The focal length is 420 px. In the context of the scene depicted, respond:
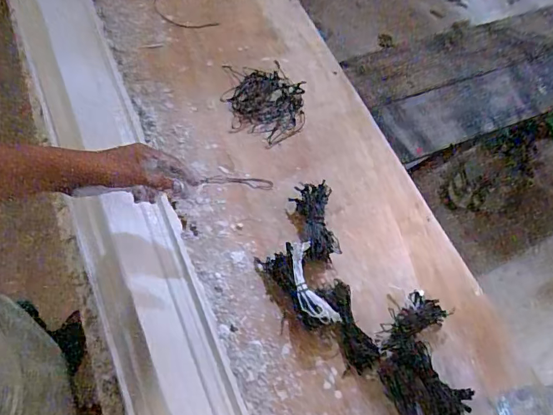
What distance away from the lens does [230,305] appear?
0.644 m

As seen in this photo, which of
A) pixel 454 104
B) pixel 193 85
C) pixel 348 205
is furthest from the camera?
pixel 454 104

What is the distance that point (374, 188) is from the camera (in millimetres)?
750

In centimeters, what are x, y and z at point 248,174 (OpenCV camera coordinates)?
(-5.1, -5.8, 75.3)

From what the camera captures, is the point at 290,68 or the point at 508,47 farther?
the point at 508,47

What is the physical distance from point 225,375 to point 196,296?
112 millimetres

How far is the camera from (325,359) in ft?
2.054

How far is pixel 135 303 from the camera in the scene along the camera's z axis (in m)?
0.570

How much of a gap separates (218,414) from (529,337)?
138.2 centimetres

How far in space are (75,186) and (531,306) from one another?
164.4 cm

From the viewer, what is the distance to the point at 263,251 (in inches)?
27.47

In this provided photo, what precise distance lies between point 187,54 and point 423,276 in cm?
63.4

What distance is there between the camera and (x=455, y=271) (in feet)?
2.344

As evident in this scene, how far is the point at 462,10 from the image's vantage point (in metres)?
2.405

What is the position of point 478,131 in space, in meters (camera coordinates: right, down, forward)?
(0.585, -0.223, 1.273)

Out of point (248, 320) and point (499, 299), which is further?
point (499, 299)

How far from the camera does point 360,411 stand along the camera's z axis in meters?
0.603

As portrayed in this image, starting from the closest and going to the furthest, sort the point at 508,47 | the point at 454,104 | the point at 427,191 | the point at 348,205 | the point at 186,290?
the point at 186,290 → the point at 348,205 → the point at 454,104 → the point at 508,47 → the point at 427,191

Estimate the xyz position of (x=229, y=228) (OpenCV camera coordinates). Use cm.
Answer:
(-7.9, 3.5, 70.4)

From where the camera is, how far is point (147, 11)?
92.2 centimetres

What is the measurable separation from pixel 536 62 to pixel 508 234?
2.196 feet

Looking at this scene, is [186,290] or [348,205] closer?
[186,290]

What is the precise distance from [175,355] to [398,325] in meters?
0.319
